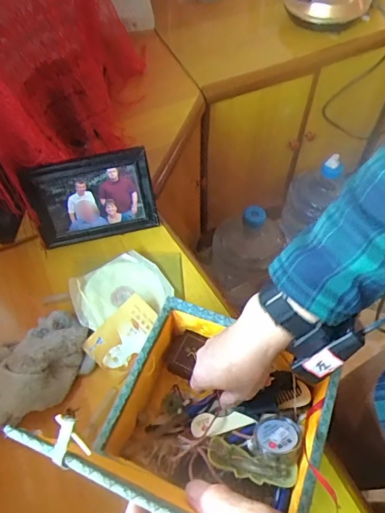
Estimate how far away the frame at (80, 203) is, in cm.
61.5
